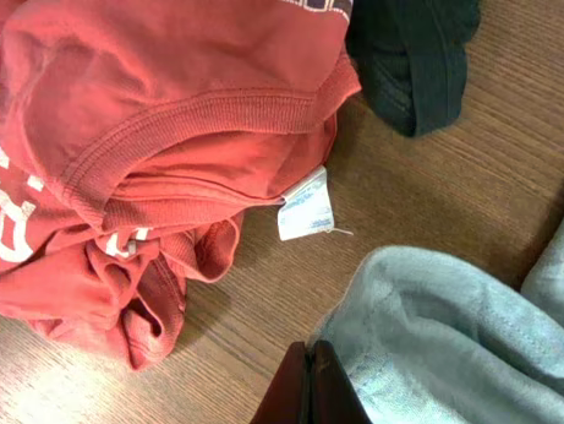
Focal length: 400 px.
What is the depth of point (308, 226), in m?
0.227
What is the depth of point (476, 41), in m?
0.218
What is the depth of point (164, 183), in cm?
18.6
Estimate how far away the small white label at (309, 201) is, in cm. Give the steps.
Actual size ≈ 2.7 cm
Opposite edges: (282, 206), (328, 199)
Apparent size = √((328 - 282)² + (206 - 199)²) = 47 px
Distance = focal length · actual size / apparent size = 400 · 2.7 / 47 = 23.0 cm
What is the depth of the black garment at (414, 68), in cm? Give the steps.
Actual size ≈ 5.6 cm
Opposite edges: (357, 68), (466, 68)
Apparent size = 466 - 357 = 109 px
Distance = focal length · actual size / apparent size = 400 · 5.6 / 109 = 20.6 cm
